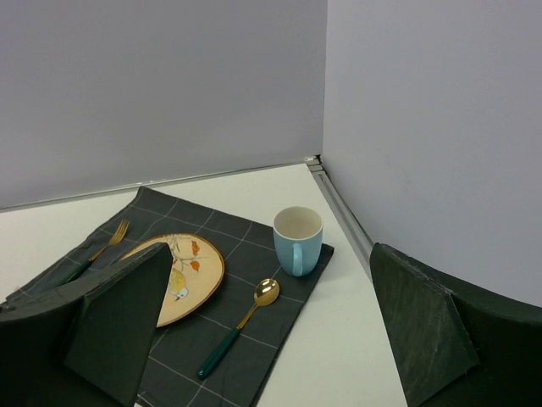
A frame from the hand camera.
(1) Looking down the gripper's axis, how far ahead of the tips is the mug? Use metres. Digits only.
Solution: 0.208
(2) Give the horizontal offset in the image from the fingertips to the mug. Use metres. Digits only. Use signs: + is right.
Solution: +0.045
